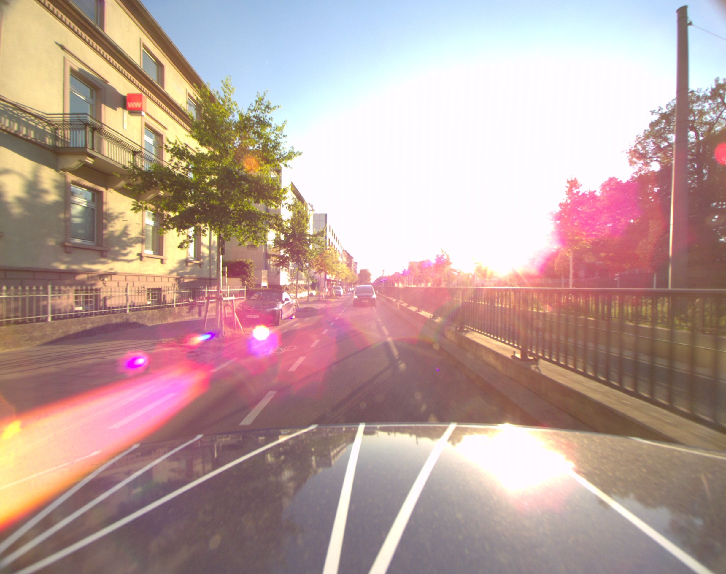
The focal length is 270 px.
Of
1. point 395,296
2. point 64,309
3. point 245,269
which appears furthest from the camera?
point 245,269

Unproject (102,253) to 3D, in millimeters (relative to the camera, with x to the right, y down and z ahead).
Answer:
(-9261, -1192, 9618)

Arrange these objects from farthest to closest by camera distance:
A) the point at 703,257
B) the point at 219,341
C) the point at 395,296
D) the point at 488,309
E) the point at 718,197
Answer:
1. the point at 703,257
2. the point at 718,197
3. the point at 395,296
4. the point at 219,341
5. the point at 488,309

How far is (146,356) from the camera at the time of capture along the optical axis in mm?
6183

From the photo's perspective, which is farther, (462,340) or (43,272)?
(43,272)

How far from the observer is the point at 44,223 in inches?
313

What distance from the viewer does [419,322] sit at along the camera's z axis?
10.2 m

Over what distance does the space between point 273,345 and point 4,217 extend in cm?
768

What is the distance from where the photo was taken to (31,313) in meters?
7.60

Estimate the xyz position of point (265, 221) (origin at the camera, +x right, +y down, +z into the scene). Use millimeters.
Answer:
(-2948, -1987, 8226)

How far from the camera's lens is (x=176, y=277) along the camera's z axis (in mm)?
13506

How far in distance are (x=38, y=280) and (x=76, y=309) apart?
1.46m

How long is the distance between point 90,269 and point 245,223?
21.8ft

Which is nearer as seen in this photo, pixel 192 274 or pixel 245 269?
pixel 192 274

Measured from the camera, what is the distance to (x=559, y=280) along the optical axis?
208 feet

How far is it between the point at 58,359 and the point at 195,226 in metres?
3.93

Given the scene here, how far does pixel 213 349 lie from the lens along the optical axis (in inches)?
275

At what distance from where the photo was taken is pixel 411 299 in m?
12.8

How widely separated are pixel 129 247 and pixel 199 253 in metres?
4.45

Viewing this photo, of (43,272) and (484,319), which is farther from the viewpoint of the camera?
(43,272)

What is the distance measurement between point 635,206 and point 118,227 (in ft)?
160

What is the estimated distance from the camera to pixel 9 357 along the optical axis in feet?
18.4

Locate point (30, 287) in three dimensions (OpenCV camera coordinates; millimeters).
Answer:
(-9392, 11, 7623)
